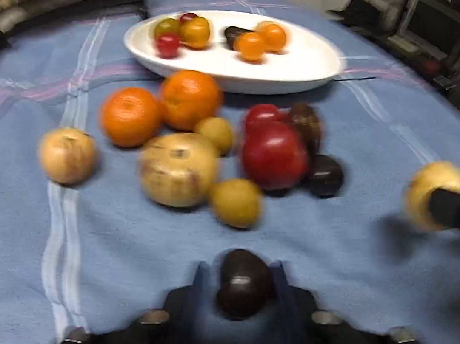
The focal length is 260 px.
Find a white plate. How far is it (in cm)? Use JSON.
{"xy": [308, 63], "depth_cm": 29.2}
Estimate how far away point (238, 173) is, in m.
0.169
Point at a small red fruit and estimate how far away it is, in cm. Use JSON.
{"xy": [258, 115], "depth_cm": 17.4}
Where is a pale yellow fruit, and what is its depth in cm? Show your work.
Position in the image: (235, 199)
Endpoints: (210, 203), (261, 203)
Span in the image = 261 - 210 = 51 px
Actual span ≈ 2.6 cm
Depth = focal length · actual span / span in the image = 260 · 2.6 / 51 = 13.3 cm
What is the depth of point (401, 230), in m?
0.158
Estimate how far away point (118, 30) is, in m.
0.336
